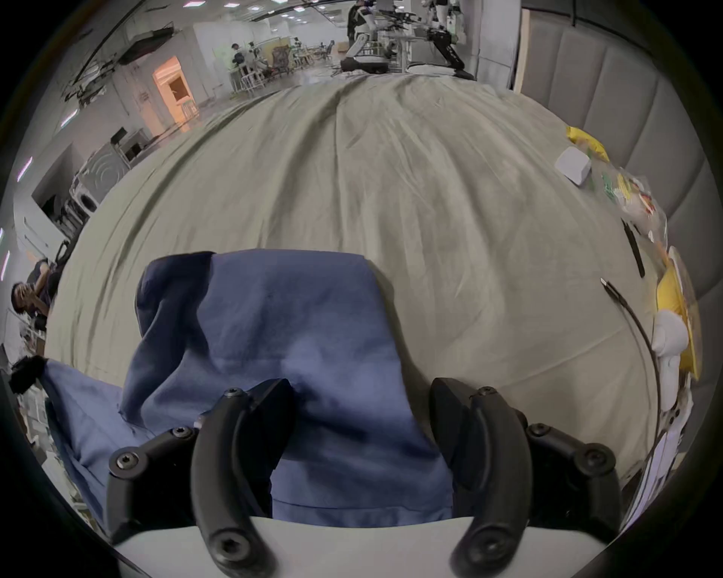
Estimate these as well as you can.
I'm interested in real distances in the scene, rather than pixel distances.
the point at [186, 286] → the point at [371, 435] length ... 0.161 m
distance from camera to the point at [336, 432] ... 0.097 m
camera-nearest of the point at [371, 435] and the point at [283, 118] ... the point at [371, 435]
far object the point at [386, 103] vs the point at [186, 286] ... the point at [386, 103]
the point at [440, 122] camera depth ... 0.213 m
